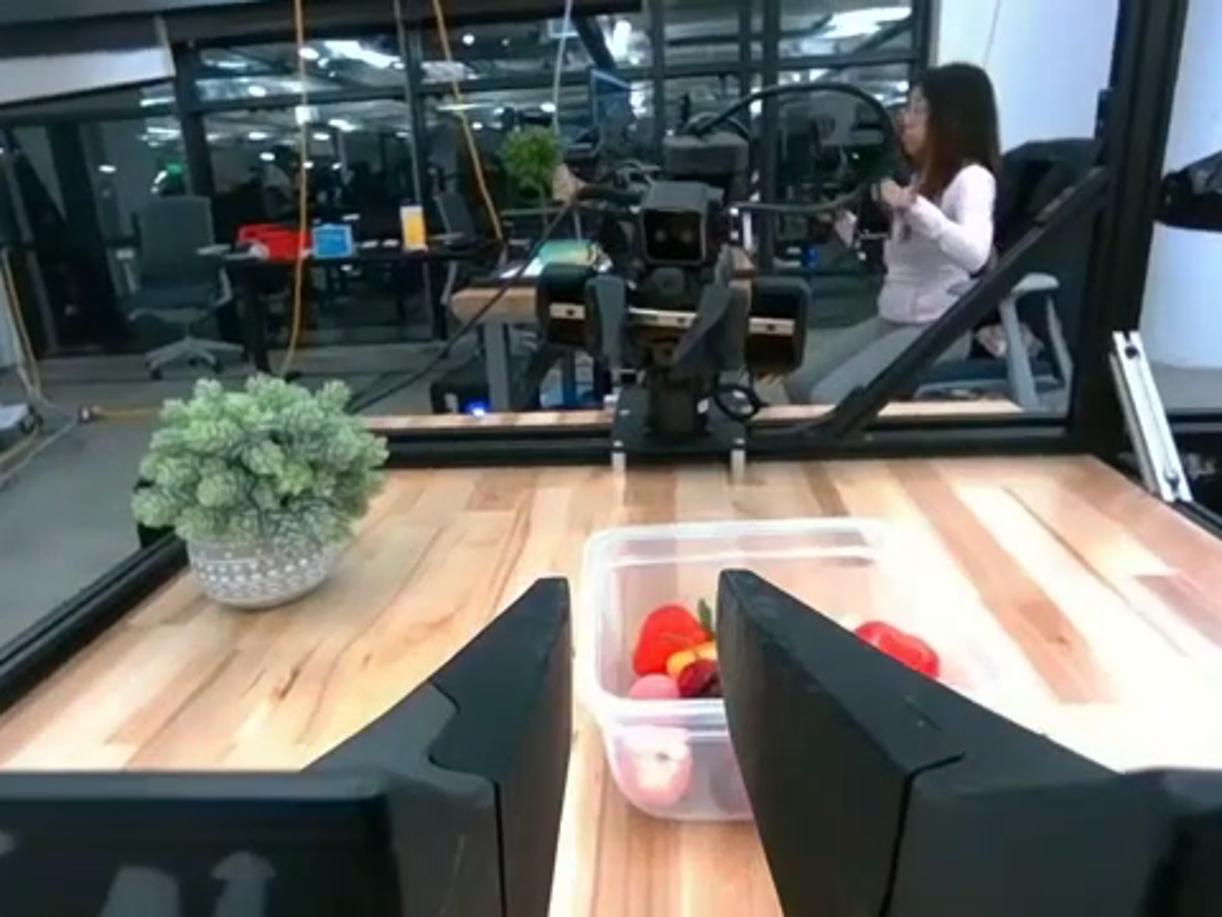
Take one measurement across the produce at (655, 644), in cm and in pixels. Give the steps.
Actual size: about 3.8 cm
Endpoints: (634, 662), (694, 614)
Size in the image = sqrt((694 - 634)^2 + (662 - 614)^2) = 77 px
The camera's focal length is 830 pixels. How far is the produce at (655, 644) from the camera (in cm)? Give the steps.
Depth = focal length * actual size / size in the image = 830 * 3.8 / 77 = 41.0 cm
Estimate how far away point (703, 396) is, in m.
0.757
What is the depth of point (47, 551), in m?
2.696
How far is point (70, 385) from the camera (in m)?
4.488
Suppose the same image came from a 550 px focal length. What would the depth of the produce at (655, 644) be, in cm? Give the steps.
Depth = focal length * actual size / size in the image = 550 * 3.8 / 77 = 27.1 cm
